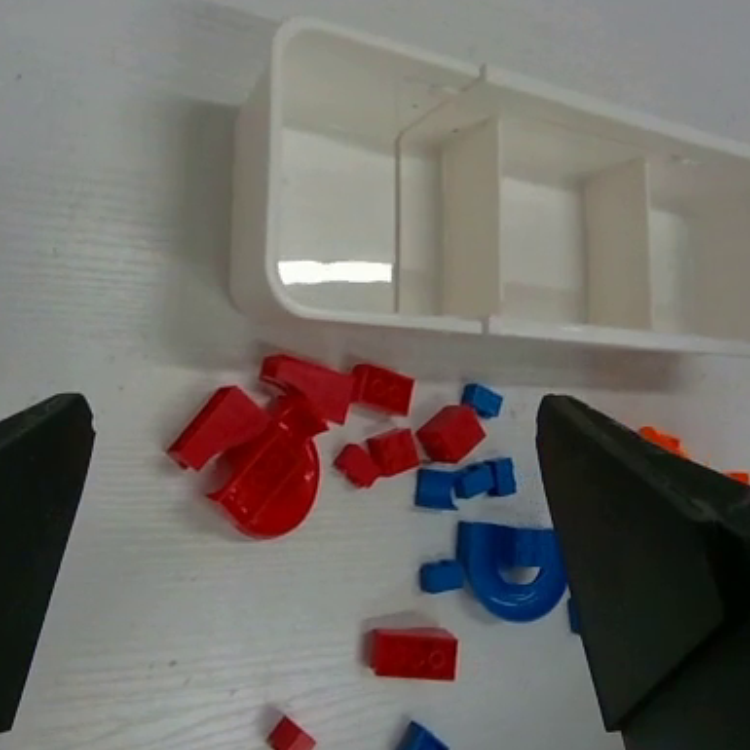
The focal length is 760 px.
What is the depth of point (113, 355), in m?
0.263
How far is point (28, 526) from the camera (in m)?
0.119
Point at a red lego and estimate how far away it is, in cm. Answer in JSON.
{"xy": [402, 653], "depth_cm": 29.2}
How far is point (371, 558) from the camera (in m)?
0.302
